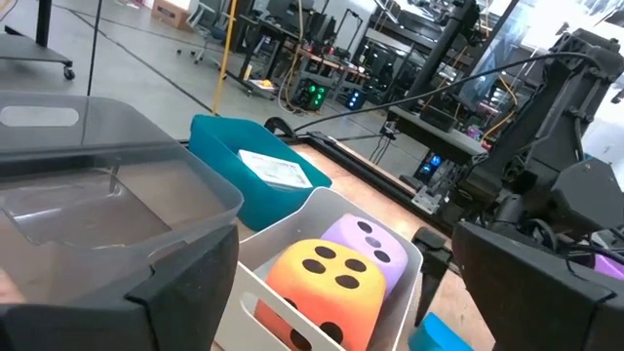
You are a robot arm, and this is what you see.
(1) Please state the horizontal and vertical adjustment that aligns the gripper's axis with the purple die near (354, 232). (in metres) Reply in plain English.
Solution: To center the purple die near (354, 232) on the tool axis, the gripper moves 0.028m to the right and 0.098m down.
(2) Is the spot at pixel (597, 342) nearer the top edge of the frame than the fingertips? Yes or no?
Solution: No.
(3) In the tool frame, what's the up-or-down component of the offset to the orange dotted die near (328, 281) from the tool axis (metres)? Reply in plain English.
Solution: In the eye-in-hand camera, the up/down gap between the gripper's aim and the orange dotted die near (328, 281) is 0.085m down.
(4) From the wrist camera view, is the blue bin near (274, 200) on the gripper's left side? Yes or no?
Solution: Yes.
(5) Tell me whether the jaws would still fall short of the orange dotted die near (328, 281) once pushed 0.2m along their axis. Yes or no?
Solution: No.
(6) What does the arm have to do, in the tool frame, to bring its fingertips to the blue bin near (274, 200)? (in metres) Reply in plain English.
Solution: In the end effector's own frame, reaching the blue bin near (274, 200) takes a move of 0.057m to the left, 0.091m down and 0.234m forward.
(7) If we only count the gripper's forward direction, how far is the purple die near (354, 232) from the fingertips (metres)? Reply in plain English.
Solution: The along-axis distance from the fingertips to the purple die near (354, 232) works out to 0.174m.
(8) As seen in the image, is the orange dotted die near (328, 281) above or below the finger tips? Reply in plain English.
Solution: The orange dotted die near (328, 281) appears below the finger tips in the image.
